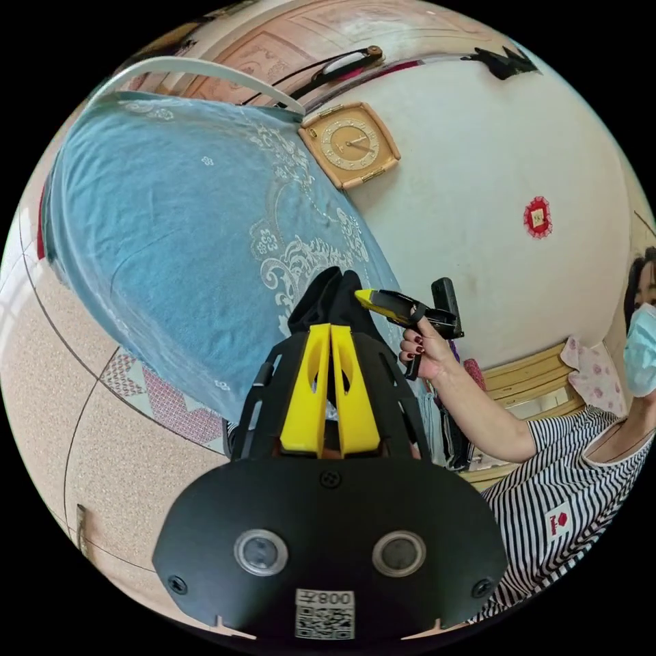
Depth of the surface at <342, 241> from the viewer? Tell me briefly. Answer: From the lens, the surface at <342, 241> is about 0.605 m away.
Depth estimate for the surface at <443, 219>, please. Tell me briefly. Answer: The surface at <443, 219> sits 0.882 m from the camera.
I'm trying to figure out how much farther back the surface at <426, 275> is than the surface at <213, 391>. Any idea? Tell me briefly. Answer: In this image, the surface at <426, 275> is behind the surface at <213, 391> by roughly 0.930 m.
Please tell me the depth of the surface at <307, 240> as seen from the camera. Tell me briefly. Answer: Relative to the camera, the surface at <307, 240> sits at a depth of 0.421 m.
